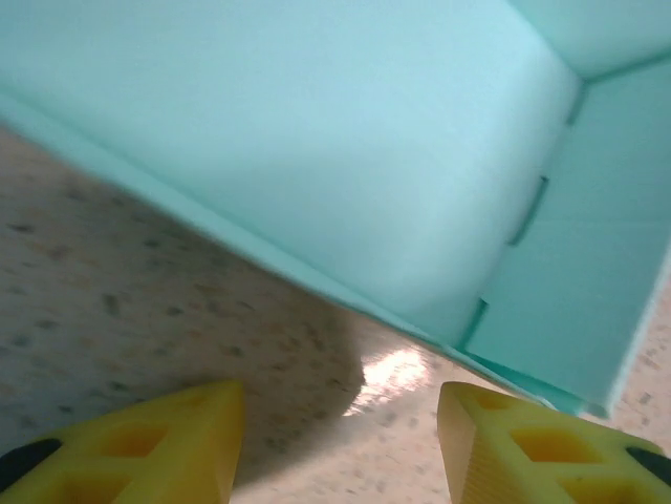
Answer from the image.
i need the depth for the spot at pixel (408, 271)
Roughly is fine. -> About 11 cm from the camera.
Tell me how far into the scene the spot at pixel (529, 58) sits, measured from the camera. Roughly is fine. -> Depth: 13 cm.
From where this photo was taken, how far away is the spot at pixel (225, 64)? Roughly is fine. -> Looks like 9 cm.
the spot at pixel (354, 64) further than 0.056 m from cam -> yes
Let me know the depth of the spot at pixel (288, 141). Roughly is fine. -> It's about 10 cm away.
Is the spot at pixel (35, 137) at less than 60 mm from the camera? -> no
